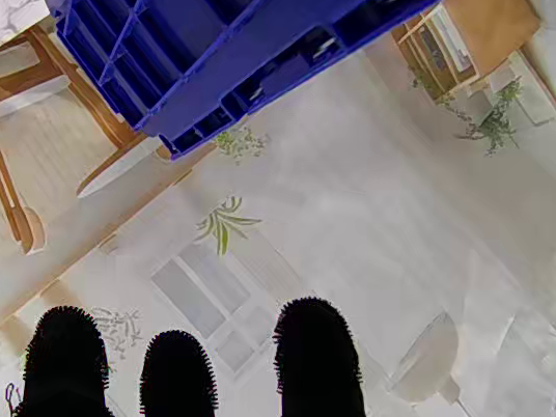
Of the spot at pixel (14, 127) and the spot at pixel (153, 8), the more remote from the camera is the spot at pixel (14, 127).
Looking through the camera, the spot at pixel (448, 148) is about 0.925 m away.
Between the spot at pixel (355, 112) and the spot at pixel (218, 228), the one more in the foreground is the spot at pixel (218, 228).
